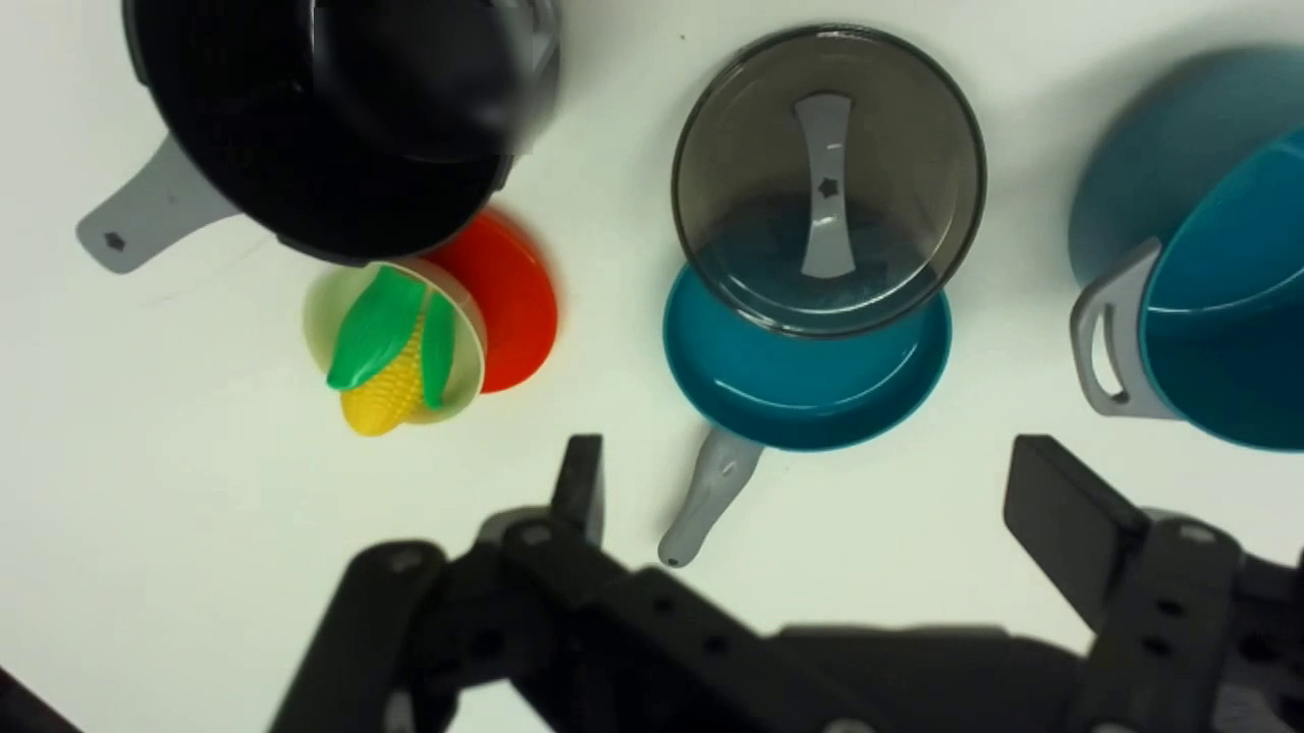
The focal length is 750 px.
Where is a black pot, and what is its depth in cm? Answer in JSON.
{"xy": [250, 173], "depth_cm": 25.4}
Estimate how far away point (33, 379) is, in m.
0.417
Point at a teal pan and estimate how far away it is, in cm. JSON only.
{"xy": [805, 401], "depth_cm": 34.5}
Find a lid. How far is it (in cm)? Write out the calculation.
Position in the image: (828, 183)
Opposite edges: (672, 182), (984, 182)
Size in pixels = 984 - 672 = 312 px
Actual size ≈ 11.4 cm
Distance = focal length * actual size / size in pixels = 750 * 11.4 / 312 = 27.4 cm
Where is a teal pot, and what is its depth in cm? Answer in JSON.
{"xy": [1141, 193], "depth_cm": 23.1}
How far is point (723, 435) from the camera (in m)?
0.346
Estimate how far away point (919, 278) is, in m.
0.278
